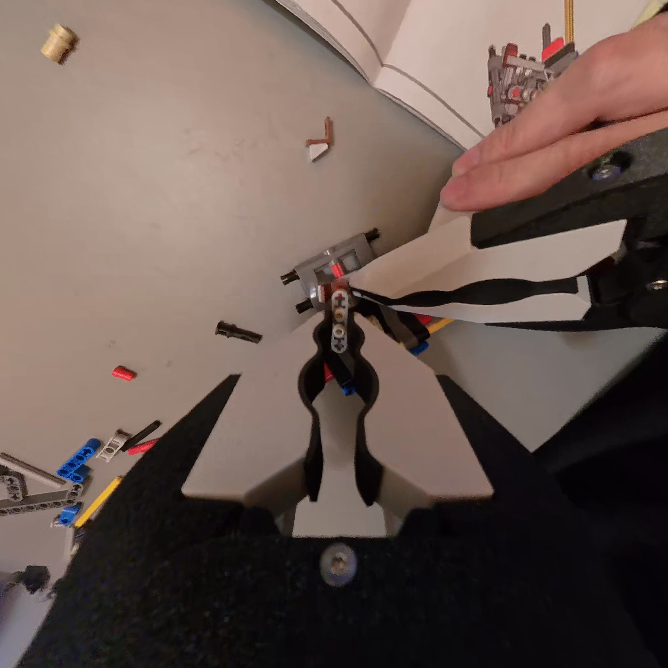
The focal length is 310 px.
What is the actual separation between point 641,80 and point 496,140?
0.04 metres

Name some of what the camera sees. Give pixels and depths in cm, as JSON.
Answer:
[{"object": "grey counter", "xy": [129, 178], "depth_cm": 14.6}, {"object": "half-built Technic assembly", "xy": [333, 275], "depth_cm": 16.4}]

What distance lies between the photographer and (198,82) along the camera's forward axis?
13.6cm

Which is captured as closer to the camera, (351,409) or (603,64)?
(603,64)

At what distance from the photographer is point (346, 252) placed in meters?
0.16

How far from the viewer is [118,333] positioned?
0.17 metres

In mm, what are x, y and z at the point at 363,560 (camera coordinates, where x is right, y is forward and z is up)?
(5, 49, -37)

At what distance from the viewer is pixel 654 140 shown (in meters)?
0.08

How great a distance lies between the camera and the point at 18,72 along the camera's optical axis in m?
0.13

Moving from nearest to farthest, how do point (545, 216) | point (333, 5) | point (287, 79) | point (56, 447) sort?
point (545, 216) < point (333, 5) < point (287, 79) < point (56, 447)

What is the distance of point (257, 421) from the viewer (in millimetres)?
80

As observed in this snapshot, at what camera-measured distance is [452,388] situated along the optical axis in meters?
0.09

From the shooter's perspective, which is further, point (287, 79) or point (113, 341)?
point (113, 341)

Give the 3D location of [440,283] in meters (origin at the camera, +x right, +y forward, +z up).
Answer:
(0.043, 0.126, 0.020)

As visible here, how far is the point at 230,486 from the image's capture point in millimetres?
64

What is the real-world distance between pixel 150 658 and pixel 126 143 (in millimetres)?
172

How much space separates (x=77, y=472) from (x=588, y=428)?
37.6 cm

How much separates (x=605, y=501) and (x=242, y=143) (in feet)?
1.12
